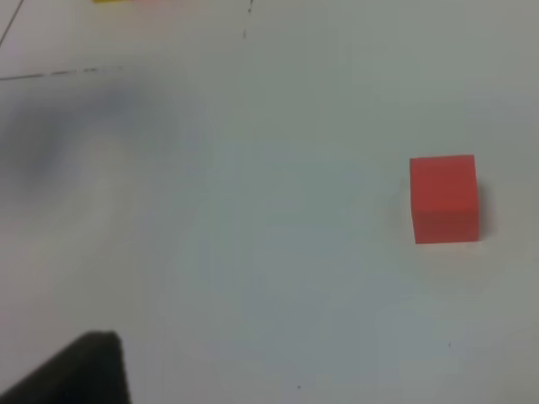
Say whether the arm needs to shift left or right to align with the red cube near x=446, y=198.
right
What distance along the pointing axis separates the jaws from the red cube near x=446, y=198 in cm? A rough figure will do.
21
